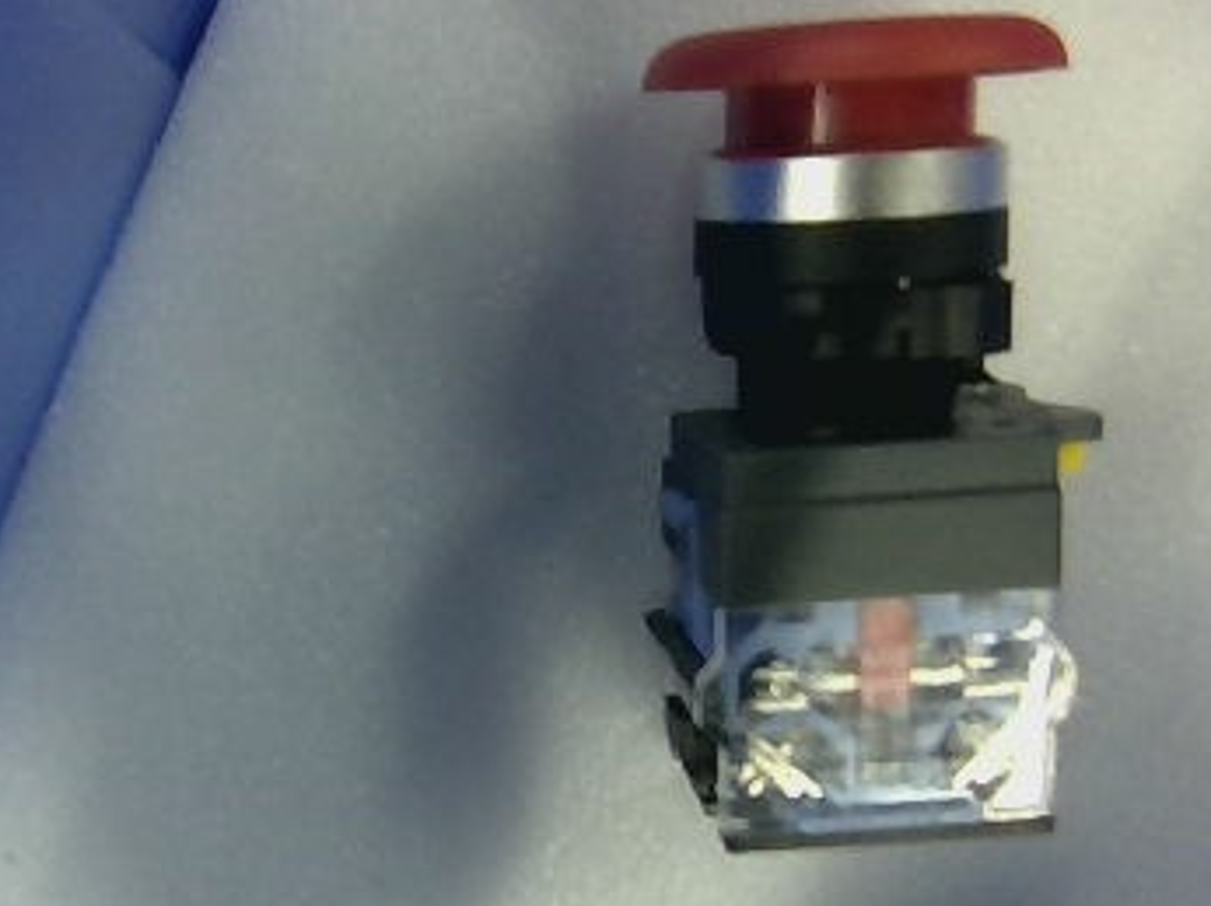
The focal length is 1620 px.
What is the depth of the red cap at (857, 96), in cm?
15.4
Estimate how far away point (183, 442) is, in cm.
18.9
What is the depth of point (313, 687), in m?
0.194
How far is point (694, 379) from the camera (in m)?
0.188
